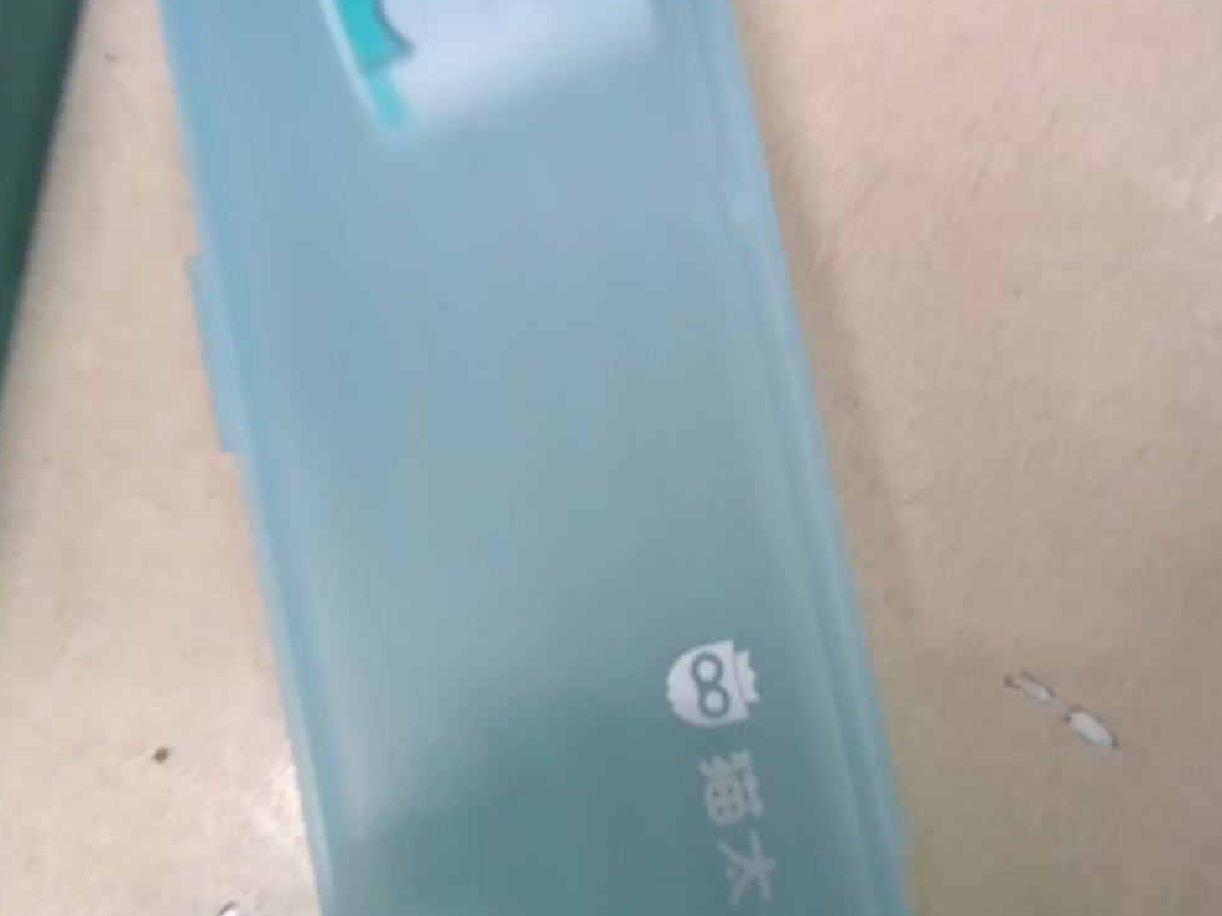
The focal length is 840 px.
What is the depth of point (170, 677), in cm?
12.7
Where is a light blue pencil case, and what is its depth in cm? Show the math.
Position in the image: (508, 376)
Edge pixels: (252, 510), (810, 395)
Size in pixels = sqrt((810 - 252)^2 + (510 - 395)^2) = 570 px
Physical size: about 8.2 cm
Distance = focal length * physical size / size in pixels = 840 * 8.2 / 570 = 12.1 cm
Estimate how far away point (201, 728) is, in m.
0.127
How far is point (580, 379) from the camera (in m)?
0.115
